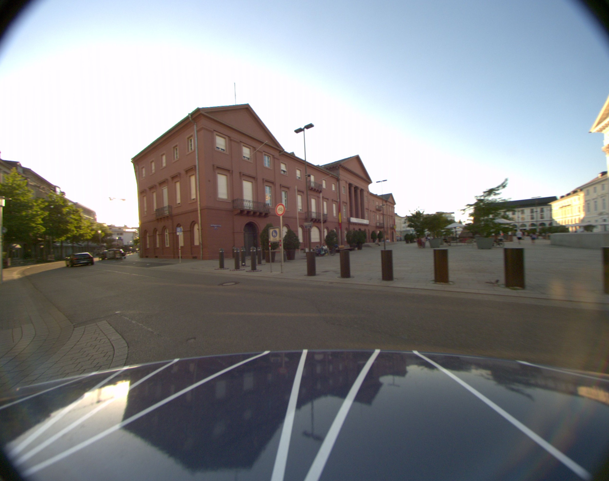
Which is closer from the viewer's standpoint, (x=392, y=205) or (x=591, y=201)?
(x=591, y=201)

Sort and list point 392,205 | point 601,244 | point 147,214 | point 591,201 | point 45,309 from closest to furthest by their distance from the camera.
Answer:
point 45,309
point 601,244
point 147,214
point 591,201
point 392,205

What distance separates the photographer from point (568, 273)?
779cm

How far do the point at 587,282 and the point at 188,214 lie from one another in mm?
26435

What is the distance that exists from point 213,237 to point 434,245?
85.3 ft

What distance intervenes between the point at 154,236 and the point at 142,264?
9440 mm

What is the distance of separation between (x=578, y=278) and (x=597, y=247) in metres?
17.1

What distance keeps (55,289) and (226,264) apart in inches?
352

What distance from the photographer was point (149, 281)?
10.8 m

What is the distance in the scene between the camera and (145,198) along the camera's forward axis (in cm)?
2904

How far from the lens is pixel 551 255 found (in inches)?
538

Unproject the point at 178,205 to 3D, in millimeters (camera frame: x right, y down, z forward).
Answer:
(-14031, -4066, 23569)

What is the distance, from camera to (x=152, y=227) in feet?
92.5

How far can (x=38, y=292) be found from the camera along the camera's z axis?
9.61 metres

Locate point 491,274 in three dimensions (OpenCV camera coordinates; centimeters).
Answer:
(678, 117, 781)

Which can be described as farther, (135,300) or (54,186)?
(54,186)

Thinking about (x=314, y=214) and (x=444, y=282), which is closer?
(x=444, y=282)

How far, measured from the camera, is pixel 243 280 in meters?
9.33

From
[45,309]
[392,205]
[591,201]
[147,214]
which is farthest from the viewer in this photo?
[392,205]

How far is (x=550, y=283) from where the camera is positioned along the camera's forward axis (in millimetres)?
6274

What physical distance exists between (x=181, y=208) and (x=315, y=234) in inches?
809

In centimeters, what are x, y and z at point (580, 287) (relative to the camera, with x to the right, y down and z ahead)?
(739, 121, 575)

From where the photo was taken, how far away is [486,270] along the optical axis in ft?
29.1
